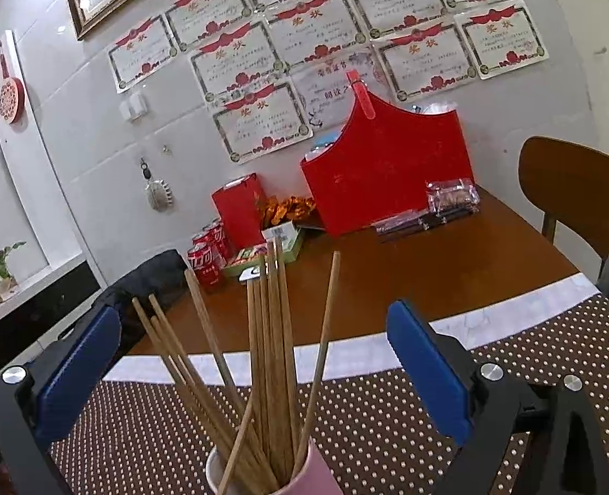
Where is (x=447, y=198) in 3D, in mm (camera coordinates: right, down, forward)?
(331, -103, 718)

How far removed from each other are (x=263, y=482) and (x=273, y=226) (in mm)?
772

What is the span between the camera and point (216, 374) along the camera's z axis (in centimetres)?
48.1

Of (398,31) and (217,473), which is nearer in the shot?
(217,473)

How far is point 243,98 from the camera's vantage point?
93.9cm

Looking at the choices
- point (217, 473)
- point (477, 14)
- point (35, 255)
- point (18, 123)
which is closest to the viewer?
point (217, 473)

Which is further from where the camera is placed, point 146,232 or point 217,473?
point 146,232

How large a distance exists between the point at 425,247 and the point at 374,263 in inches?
4.12

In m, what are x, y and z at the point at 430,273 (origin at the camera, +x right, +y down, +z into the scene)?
(0.213, 0.046, 0.538)

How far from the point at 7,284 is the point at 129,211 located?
1.959 ft

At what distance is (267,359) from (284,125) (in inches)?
33.48

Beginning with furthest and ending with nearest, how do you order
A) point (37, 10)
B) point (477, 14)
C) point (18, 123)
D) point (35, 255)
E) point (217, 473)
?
point (35, 255) > point (18, 123) > point (37, 10) > point (477, 14) > point (217, 473)

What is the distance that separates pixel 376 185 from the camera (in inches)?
30.97

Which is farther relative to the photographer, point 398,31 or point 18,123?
point 18,123

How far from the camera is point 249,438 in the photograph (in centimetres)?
22.6

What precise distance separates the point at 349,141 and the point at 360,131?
1.41 inches

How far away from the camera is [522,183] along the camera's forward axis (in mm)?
756

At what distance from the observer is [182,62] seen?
2.988ft

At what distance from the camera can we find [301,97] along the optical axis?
91.6 centimetres

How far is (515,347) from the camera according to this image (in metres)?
0.319

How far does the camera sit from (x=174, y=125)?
100.6 cm

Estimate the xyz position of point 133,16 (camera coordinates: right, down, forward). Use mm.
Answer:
(-575, -798, 851)

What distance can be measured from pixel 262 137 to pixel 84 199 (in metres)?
0.842
